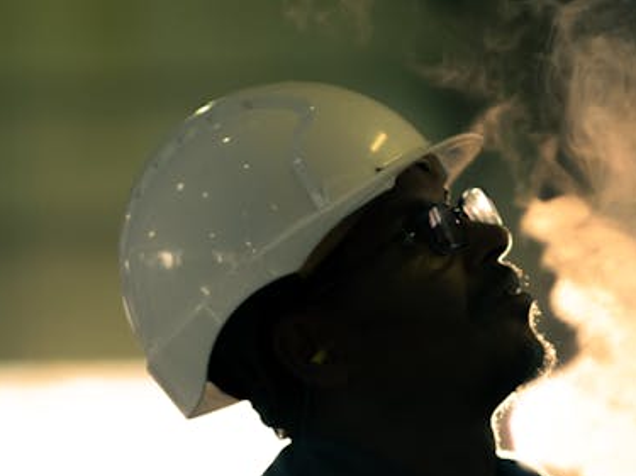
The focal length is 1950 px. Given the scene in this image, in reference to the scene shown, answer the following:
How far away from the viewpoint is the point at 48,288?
10.3 metres

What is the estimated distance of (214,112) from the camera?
5.31 feet

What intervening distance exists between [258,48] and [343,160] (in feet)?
29.4

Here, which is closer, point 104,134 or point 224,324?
point 224,324

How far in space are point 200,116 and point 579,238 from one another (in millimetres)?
772

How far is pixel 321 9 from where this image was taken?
10471 millimetres

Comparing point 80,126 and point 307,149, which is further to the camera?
point 80,126

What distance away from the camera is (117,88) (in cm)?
1048

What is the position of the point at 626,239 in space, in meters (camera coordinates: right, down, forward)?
(0.37, 0.00, 2.38)

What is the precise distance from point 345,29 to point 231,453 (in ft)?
8.32

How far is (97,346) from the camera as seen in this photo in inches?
405

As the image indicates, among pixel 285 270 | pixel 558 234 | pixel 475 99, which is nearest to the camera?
pixel 285 270

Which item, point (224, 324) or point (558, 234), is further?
point (558, 234)

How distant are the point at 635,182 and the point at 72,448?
7883 millimetres

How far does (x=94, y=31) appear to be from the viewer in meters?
10.5

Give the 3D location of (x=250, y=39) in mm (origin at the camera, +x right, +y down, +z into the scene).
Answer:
(-363, -1058, 10453)

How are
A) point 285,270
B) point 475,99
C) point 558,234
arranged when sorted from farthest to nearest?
1. point 475,99
2. point 558,234
3. point 285,270

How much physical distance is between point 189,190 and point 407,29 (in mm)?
8864

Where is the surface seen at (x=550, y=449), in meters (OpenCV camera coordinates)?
(0.26, 0.24, 2.24)

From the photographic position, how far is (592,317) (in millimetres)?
2296

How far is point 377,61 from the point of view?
10.3 m

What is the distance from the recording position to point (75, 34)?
10.5 meters

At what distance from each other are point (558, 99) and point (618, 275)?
301 mm
